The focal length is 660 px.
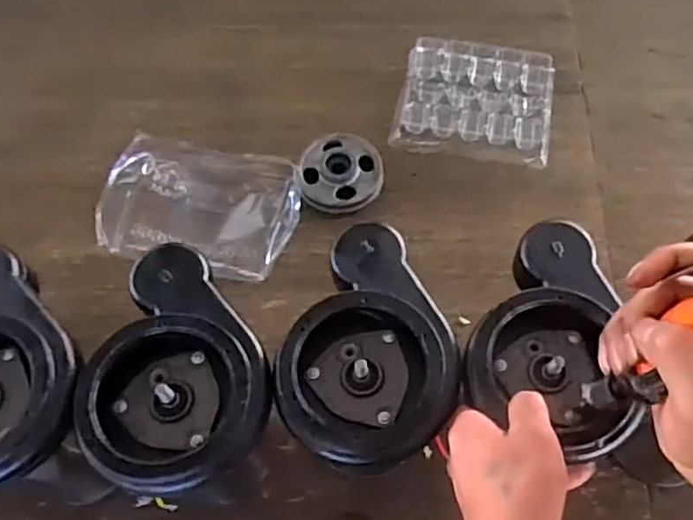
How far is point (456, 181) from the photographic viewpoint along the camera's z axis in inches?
28.41

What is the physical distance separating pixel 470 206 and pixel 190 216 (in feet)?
0.972

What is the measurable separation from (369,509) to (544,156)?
1.353 ft

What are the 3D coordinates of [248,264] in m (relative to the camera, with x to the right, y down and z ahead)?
(-0.097, 0.006, 0.692)

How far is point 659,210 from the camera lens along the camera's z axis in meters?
0.693

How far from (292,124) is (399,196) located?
0.618 ft

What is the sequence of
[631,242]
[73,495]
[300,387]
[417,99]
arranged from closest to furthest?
[300,387] → [73,495] → [631,242] → [417,99]

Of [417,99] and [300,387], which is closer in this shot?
[300,387]

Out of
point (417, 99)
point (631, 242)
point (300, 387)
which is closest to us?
point (300, 387)

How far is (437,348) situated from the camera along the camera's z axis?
1.430 ft

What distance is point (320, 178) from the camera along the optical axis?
2.301ft

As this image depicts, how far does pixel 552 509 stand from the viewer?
34.4 centimetres

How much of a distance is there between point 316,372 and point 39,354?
0.598 feet

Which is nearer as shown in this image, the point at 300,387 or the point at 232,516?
the point at 300,387

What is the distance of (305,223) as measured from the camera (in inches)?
27.20

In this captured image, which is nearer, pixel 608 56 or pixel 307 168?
pixel 307 168

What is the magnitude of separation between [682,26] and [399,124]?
0.394 meters

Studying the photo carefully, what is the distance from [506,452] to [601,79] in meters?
0.568

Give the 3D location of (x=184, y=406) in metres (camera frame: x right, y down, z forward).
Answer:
(-0.106, 0.098, 0.449)

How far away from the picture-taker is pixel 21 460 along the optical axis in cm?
42.7

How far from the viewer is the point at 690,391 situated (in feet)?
0.911

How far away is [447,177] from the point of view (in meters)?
0.724

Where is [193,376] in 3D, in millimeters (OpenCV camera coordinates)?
(-103, 81, 462)
